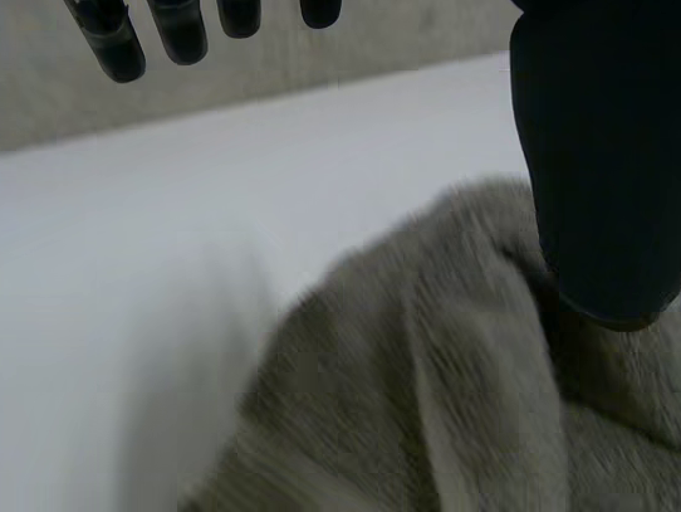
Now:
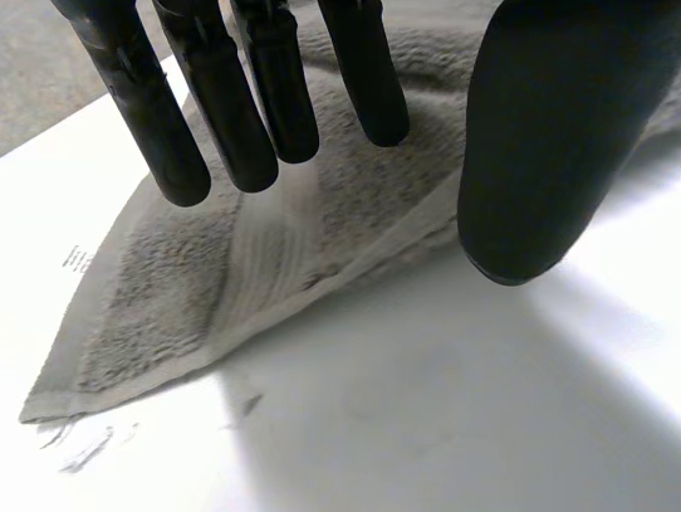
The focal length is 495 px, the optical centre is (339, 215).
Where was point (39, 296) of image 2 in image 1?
out of view
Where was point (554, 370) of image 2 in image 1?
out of view
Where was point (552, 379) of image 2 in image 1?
out of view
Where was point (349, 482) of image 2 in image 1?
out of view
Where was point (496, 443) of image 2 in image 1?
out of view
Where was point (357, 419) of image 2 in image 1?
out of view
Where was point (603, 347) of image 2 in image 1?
out of view
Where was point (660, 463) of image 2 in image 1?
out of view
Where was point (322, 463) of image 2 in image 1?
out of view
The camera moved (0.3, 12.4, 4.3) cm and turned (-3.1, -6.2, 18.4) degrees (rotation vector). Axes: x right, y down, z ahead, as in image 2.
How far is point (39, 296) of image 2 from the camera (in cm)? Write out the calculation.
Match in image 1: out of view, so can't triangulate
Depth ≈ 33.5 cm
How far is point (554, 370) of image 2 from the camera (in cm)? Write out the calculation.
Match in image 1: out of view, so can't triangulate
Depth ≈ 20.1 cm
